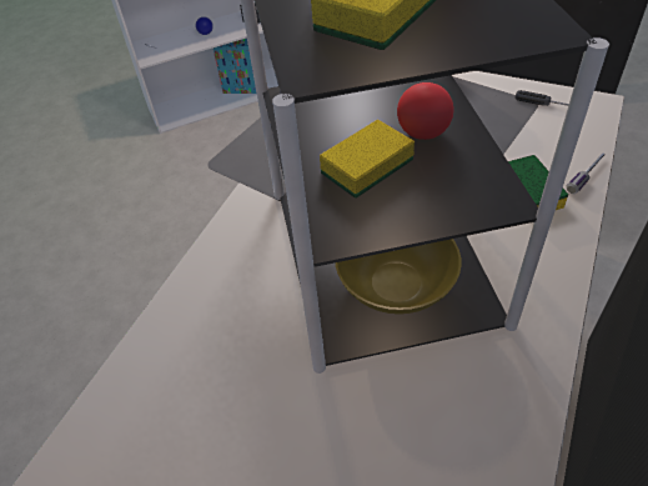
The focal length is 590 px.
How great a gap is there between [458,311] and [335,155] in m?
0.284

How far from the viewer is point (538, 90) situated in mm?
1119

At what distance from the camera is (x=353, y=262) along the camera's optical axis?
2.743 feet

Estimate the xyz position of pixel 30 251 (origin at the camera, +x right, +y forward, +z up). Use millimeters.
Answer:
(-993, 1992, -29)

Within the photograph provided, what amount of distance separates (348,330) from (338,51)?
404 mm

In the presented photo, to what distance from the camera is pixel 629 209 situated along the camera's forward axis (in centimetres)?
194.9

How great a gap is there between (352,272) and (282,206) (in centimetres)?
19.0

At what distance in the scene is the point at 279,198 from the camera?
3.163 feet

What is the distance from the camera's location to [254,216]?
0.946 metres

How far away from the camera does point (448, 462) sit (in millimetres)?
672

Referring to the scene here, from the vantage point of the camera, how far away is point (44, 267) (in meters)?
1.940

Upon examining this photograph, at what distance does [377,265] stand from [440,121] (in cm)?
24.8

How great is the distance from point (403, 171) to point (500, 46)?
22.5cm

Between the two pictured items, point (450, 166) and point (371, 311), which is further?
point (371, 311)

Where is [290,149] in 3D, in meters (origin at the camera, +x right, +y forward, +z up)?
(-0.027, 0.479, 0.076)

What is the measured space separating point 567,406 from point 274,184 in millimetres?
523

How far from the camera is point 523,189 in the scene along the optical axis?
657 millimetres

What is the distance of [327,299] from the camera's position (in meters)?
0.823

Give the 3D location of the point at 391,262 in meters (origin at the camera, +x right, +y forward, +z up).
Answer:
(0.097, 0.854, -0.029)
